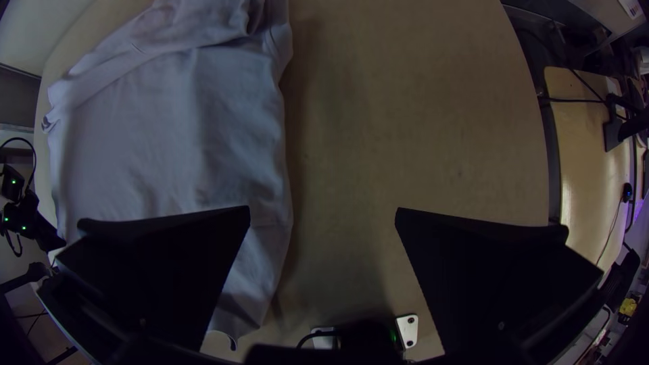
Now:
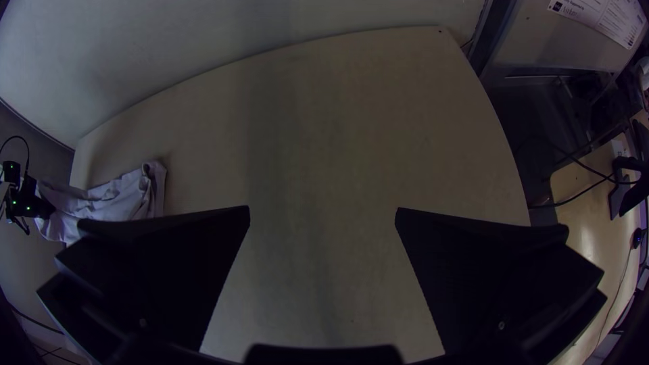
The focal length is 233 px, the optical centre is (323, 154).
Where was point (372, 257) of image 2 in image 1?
[332, 63]
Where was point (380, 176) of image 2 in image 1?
out of view
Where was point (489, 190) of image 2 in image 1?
[477, 21]
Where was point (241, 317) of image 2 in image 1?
[169, 168]
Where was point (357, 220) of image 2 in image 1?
[314, 23]
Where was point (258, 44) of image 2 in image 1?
out of view
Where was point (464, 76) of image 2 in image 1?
out of view
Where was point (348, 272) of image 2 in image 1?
[301, 82]
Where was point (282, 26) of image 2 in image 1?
out of view
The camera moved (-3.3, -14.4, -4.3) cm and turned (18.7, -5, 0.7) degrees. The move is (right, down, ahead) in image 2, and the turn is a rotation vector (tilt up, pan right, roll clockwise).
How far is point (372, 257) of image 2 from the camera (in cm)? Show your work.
Match in image 1: (332, 63)
Lens distortion: too large to triangulate
Depth by eye ≈ 26.5 cm
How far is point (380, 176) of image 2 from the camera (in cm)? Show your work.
Match in image 1: out of view, so can't triangulate
Depth by eye ≈ 30.0 cm
